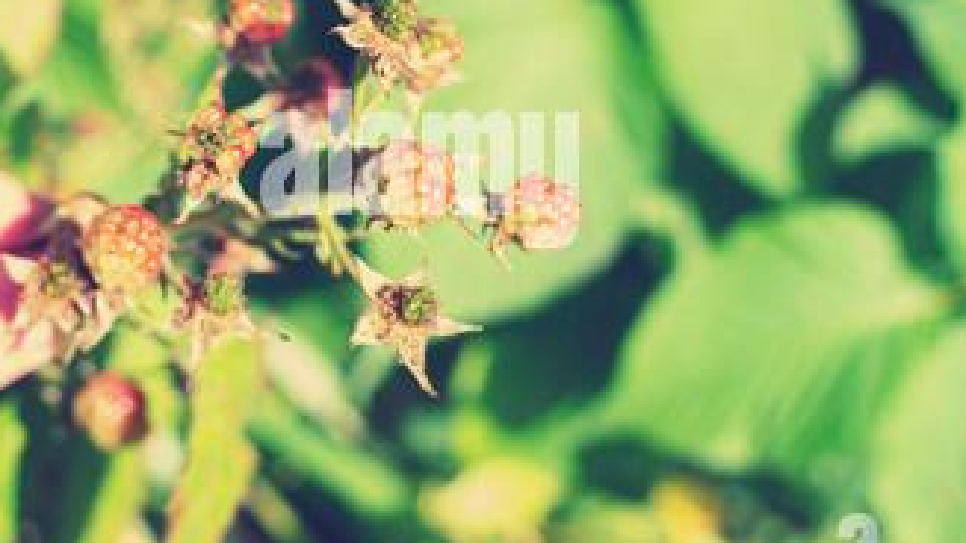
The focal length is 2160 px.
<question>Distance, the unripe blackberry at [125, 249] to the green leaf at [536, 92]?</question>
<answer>Around 13.5 cm.</answer>
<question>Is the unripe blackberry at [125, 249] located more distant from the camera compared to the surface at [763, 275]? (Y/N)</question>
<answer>N</answer>
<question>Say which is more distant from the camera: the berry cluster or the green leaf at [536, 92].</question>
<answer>The green leaf is farther.</answer>
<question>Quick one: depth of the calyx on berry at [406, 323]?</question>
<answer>About 27.6 cm.</answer>
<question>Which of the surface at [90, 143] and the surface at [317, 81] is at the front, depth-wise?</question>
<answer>Going with the surface at [317, 81].</answer>
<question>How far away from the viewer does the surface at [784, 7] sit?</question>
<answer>Roughly 39.1 cm from the viewpoint.</answer>
